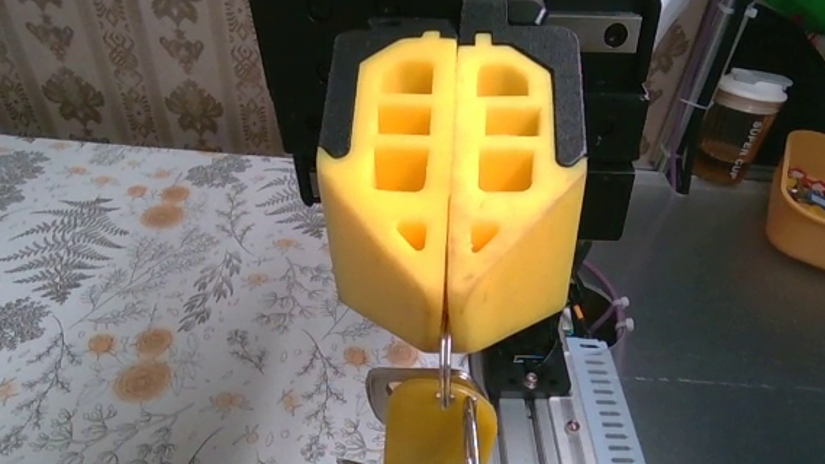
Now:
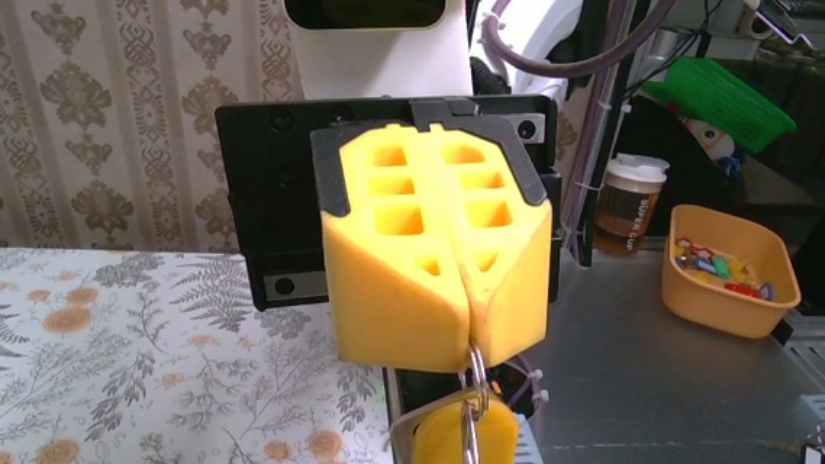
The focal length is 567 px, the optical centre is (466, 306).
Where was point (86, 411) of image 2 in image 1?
[179, 303]
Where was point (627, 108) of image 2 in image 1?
[752, 12]
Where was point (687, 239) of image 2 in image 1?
[801, 170]
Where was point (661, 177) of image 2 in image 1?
[781, 97]
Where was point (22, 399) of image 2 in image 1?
[123, 288]
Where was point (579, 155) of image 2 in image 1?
[688, 68]
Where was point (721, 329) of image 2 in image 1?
out of view
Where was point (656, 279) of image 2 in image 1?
[760, 211]
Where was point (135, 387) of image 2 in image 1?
[223, 285]
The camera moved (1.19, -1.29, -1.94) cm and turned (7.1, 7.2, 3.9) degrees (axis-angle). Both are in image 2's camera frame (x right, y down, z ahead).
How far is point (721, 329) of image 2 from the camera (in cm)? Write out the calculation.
In image 1: out of view, so can't triangulate
Depth ≈ 71.3 cm
